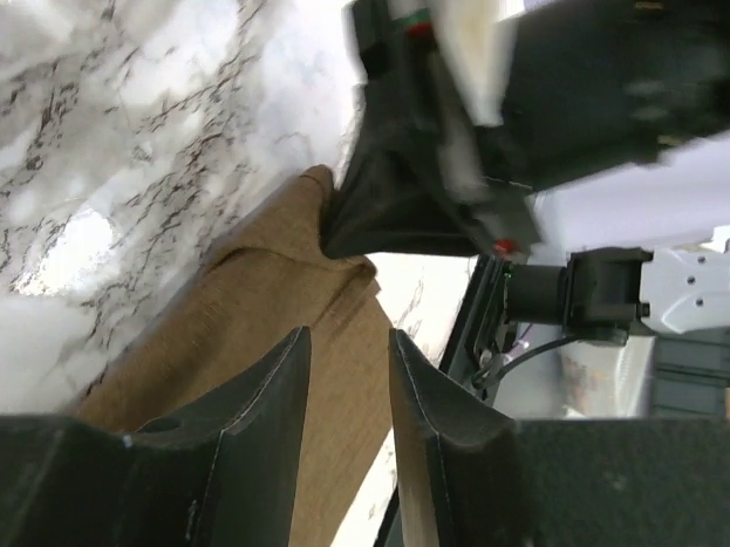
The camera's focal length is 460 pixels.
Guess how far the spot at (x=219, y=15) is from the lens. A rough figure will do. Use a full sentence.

The distance between the lens and the spot at (x=219, y=15) is 181 millimeters.

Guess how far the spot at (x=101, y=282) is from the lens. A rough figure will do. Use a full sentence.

The distance between the lens and the spot at (x=101, y=282) is 148 millimeters.

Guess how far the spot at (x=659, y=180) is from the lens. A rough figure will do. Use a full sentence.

The distance between the lens and the spot at (x=659, y=180) is 678 millimeters.

